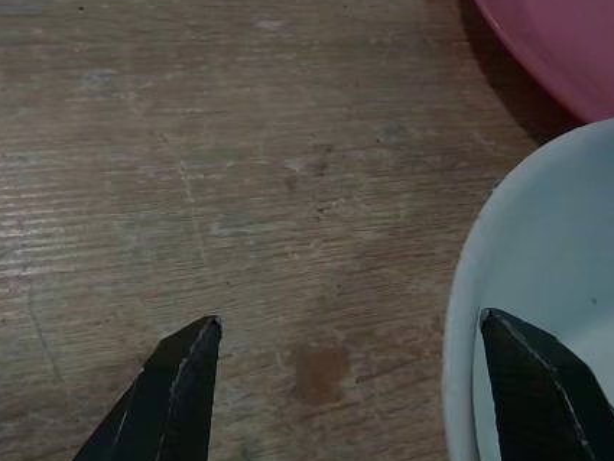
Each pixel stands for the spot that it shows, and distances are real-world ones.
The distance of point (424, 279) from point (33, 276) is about 9.8cm.
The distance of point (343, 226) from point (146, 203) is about 5.3cm.
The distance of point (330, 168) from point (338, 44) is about 5.5cm.
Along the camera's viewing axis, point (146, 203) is 15.1cm out.
